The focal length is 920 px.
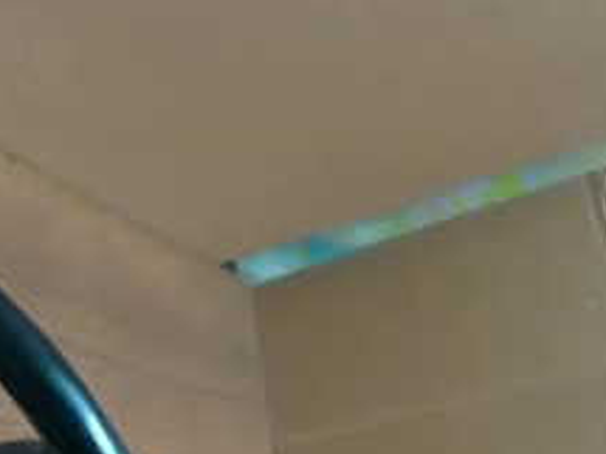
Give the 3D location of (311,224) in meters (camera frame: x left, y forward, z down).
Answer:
(-0.007, 1.074, -0.003)

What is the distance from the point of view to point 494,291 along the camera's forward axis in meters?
1.054

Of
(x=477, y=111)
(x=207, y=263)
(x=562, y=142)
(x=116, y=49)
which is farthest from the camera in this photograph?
(x=207, y=263)

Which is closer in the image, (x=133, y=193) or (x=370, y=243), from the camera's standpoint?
(x=133, y=193)

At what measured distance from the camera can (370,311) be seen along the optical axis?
111.3cm

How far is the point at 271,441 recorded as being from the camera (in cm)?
110.8

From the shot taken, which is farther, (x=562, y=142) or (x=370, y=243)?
(x=370, y=243)

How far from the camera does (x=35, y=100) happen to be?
2.547ft

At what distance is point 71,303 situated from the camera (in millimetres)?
846

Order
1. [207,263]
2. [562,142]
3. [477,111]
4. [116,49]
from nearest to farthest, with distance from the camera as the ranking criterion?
[116,49] → [477,111] → [562,142] → [207,263]

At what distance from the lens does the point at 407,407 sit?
1055mm

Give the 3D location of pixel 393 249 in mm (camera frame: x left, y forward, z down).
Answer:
(-104, 1126, 28)

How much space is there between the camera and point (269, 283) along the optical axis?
1188 millimetres

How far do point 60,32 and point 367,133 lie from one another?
0.335 m

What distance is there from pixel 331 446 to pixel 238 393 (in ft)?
0.412

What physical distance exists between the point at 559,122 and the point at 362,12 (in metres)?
0.306

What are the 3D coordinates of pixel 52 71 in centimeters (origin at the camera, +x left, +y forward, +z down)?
(20.9, 74.7, -12.9)

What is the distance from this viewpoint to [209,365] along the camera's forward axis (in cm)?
103.5

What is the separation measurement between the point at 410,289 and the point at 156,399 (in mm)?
342

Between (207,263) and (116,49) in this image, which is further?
(207,263)

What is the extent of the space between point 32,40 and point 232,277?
0.509 metres

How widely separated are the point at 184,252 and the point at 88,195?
0.566ft

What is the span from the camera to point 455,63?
0.846 m
